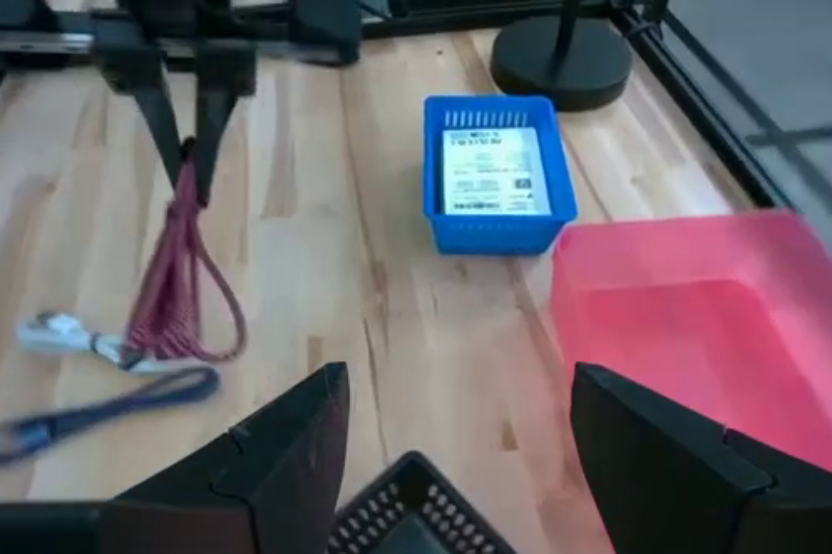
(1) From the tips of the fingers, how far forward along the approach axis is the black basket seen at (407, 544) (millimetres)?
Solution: 151
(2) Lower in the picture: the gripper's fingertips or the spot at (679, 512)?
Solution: the spot at (679, 512)
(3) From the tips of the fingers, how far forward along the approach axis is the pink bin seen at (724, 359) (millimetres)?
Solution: 258
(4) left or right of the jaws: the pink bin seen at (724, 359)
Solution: right
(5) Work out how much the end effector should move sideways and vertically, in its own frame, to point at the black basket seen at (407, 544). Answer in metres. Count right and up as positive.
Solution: [-0.02, -0.19]
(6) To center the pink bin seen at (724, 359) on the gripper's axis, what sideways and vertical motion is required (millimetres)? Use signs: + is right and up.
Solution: [210, -124]
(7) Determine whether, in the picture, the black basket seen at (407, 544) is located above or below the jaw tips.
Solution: below
